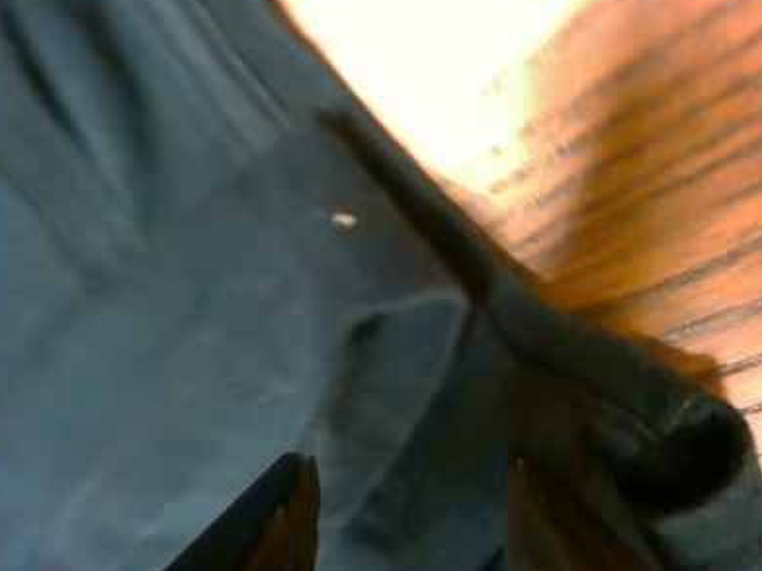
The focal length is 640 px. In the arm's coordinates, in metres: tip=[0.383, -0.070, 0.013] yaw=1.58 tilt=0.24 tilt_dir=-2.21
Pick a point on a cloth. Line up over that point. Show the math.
Cloth: pixel (98, 319)
Spot straight below the gripper: (428, 422)
Offset right in the picture ≈ -0.066 m
Offset up in the picture ≈ 0.014 m
Picture right, in the arm's axes = (cos(yaw), sin(yaw)) = (cos(1.58), sin(1.58)) = (-0.009, 1.000)
Picture up, in the arm's axes = (-sin(yaw), cos(yaw)) = (-1.000, -0.009)
Move = offset right × picture right + offset up × picture up = -0.066 × (-0.009, 1.000) + 0.014 × (-1.000, -0.009) = (-0.013, -0.066) m
Goal = tip + move = (0.383, -0.070) + (-0.013, -0.066) = (0.370, -0.136) m
Distance to move = √((-0.013)² + (-0.066)²) = 0.067 m
Already lined up (within 0.02 m)? 0.067 ≥ 0.02, so no
